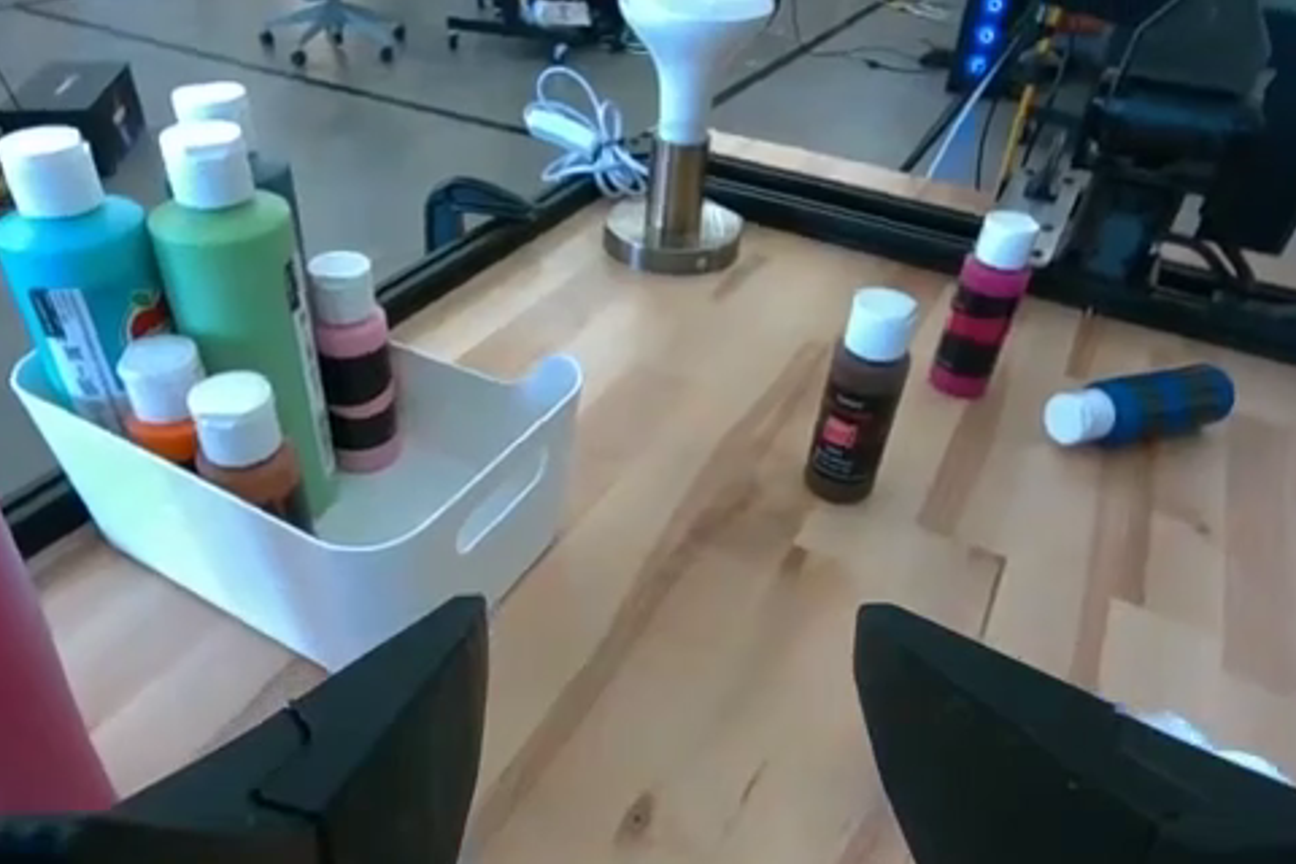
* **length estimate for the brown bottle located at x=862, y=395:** 0.101 m.
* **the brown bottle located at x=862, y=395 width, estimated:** 0.032 m.
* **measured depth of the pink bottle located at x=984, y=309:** 0.461 m.
